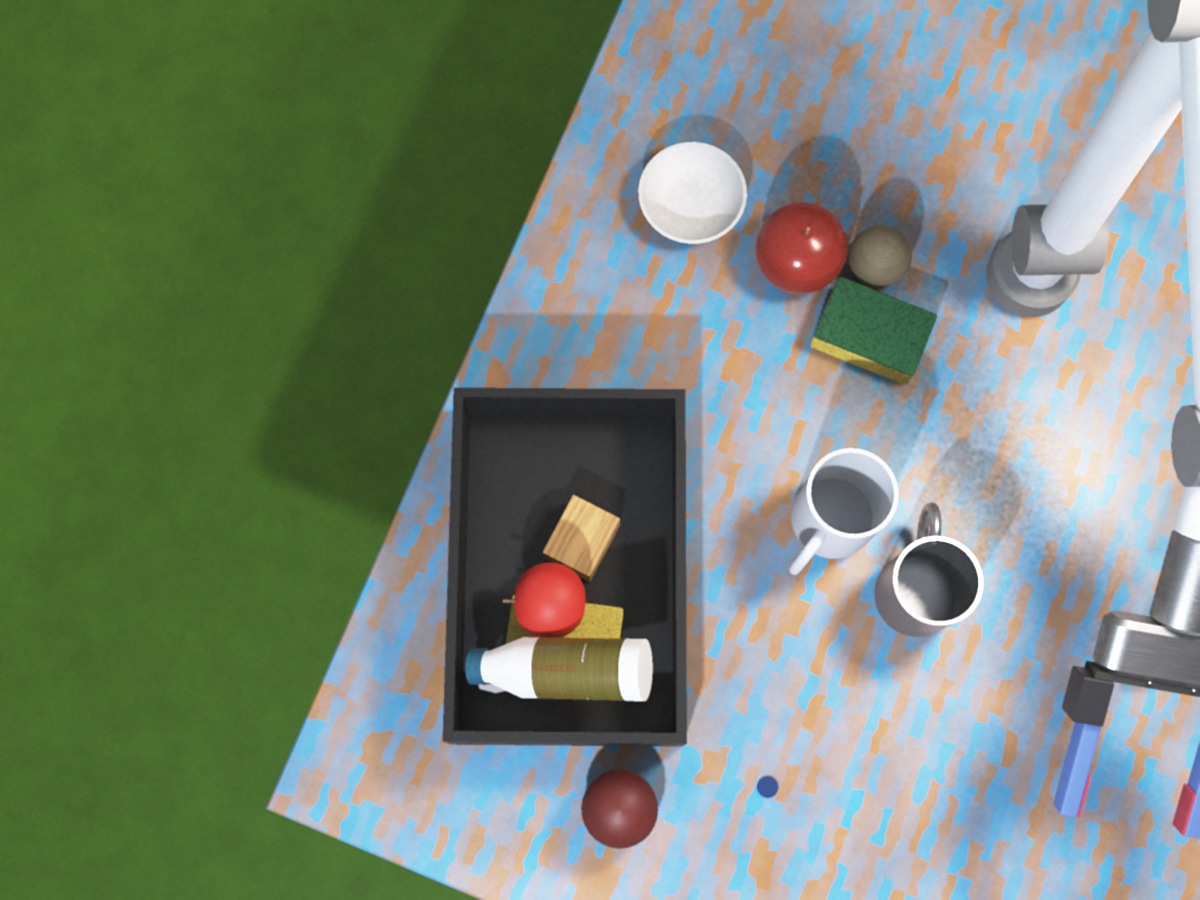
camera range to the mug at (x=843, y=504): 4.5 ft.
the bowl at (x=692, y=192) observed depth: 4.7 ft.
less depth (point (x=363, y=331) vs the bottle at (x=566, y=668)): The bottle at (x=566, y=668).
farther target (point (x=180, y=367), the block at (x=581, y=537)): Point (x=180, y=367).
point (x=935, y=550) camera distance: 4.3 ft.
